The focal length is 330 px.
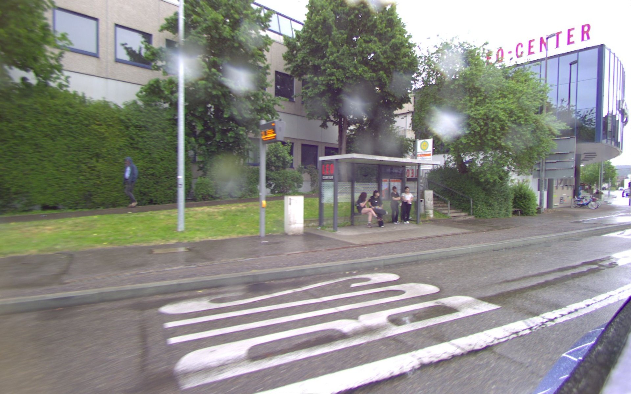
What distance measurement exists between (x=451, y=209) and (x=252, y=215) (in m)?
9.75

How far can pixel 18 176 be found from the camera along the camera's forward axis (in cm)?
1061

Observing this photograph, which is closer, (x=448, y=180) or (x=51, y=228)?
(x=51, y=228)

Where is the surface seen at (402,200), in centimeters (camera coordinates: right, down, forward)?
(384, 27, 1378)

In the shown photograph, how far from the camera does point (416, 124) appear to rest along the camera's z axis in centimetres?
2100

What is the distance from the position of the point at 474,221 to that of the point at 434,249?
27.4 feet

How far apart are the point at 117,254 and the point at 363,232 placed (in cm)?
688

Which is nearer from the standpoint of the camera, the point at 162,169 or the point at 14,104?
the point at 14,104

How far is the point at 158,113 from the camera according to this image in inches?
541

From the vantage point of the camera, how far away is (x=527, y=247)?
9571mm

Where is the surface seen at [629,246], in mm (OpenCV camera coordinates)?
(8817, 1424, 9047)

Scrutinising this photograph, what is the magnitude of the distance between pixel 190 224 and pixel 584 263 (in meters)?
9.97

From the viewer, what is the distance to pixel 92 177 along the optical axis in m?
12.0

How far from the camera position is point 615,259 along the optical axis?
23.8 ft

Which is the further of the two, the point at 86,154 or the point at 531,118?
the point at 531,118

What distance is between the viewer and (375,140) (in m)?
24.5

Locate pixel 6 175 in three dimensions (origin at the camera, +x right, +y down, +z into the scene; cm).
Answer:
(-982, -54, 1052)

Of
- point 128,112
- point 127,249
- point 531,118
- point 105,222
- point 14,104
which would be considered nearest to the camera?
point 127,249

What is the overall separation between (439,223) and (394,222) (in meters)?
2.09

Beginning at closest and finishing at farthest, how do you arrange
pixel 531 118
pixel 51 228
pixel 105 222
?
pixel 51 228, pixel 105 222, pixel 531 118

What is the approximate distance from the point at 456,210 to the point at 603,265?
10.3 m

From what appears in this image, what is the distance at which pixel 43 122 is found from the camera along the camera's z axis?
1102 cm

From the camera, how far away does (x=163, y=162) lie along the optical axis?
13.5 m
